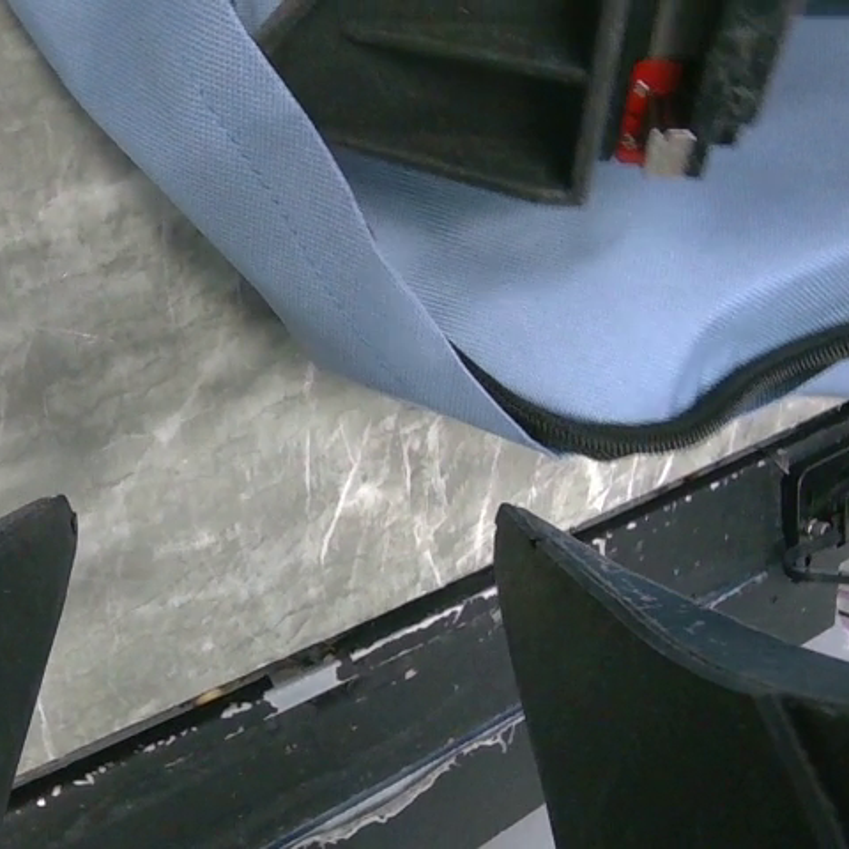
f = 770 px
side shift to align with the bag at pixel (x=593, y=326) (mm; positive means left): -73
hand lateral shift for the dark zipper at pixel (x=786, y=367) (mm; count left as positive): -130
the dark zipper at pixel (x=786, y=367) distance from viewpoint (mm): 200
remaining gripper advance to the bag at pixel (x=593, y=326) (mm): 56
